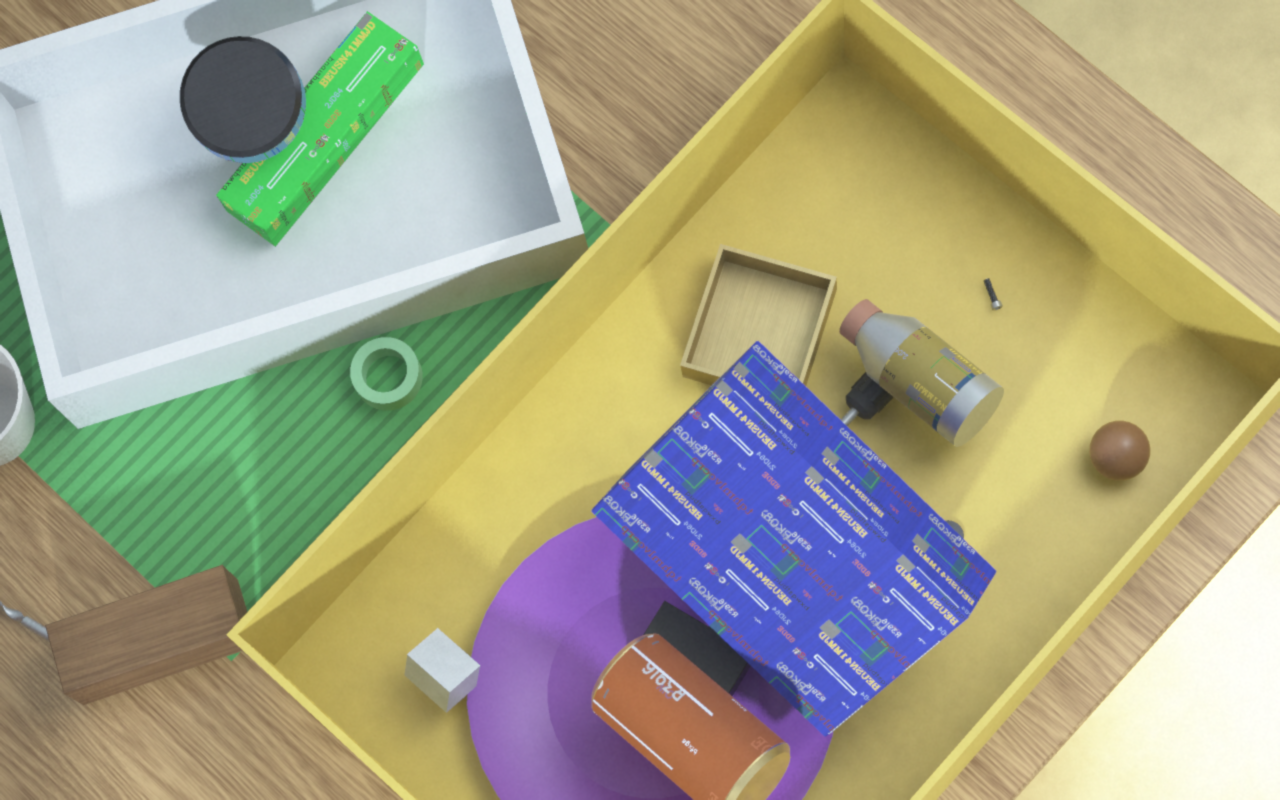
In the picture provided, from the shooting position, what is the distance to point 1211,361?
188.5cm

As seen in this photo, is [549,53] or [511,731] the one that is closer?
[511,731]

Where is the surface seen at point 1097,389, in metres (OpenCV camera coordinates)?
(0.314, -0.007, 1.886)

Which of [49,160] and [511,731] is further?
[49,160]

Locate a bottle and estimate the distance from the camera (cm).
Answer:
(922, 371), 181.7 cm

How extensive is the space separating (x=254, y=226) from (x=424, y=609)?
299 millimetres

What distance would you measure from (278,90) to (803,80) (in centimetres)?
36.6

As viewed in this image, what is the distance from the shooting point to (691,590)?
5.819ft

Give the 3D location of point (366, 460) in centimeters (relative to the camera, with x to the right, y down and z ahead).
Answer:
(-19.0, 4.2, 191.1)

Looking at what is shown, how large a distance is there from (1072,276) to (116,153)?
68.8 centimetres

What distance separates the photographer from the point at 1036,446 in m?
1.88

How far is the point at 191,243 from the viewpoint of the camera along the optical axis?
1.96 m

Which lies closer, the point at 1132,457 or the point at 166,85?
the point at 1132,457

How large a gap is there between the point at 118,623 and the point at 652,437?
0.38 m

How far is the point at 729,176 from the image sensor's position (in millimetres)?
1945

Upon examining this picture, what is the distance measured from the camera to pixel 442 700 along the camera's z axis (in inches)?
71.78

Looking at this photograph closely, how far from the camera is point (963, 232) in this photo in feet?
6.31

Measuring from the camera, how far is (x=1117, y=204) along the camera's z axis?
1.80 meters
